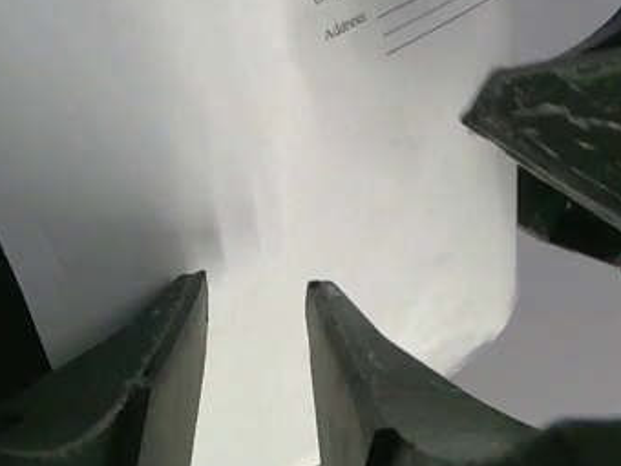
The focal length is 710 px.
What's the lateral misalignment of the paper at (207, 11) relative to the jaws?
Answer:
left 0.008 meters
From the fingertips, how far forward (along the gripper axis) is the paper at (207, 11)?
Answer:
0.028 meters
